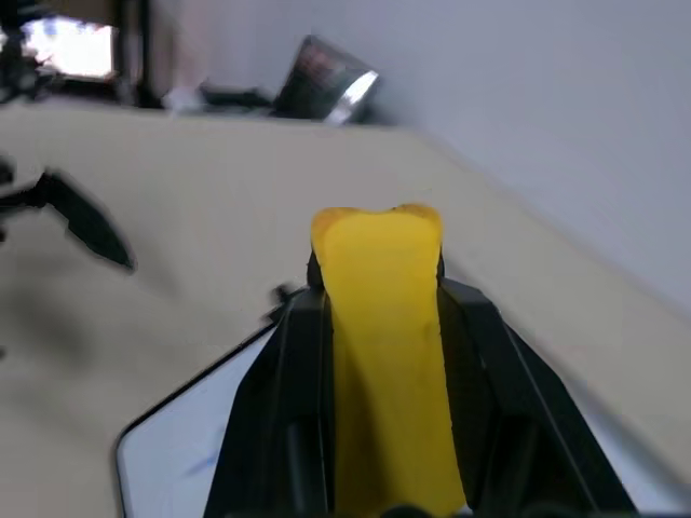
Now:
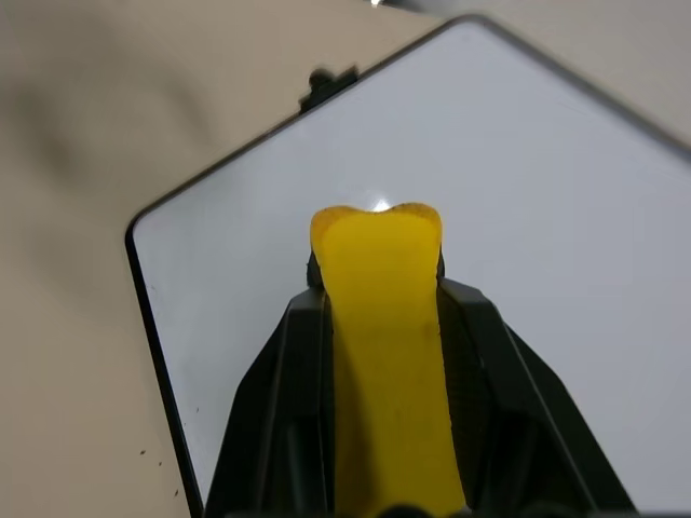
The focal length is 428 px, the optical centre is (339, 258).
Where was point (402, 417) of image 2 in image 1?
moved
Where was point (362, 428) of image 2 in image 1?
moved
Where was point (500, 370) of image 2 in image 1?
on the gripper
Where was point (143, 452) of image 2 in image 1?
out of view
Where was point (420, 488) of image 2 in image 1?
moved
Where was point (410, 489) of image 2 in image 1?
moved
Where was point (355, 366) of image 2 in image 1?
moved
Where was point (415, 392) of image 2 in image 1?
moved
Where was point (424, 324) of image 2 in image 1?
moved
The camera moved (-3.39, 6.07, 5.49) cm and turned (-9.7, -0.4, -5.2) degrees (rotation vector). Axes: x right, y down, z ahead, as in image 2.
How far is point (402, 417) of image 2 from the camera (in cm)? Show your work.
Match in image 1: it moved, so can't triangulate
Depth by eye ≈ 8.4 cm
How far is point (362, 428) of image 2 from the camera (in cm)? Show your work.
Match in image 1: it moved, so can't triangulate
Depth by eye ≈ 8.3 cm
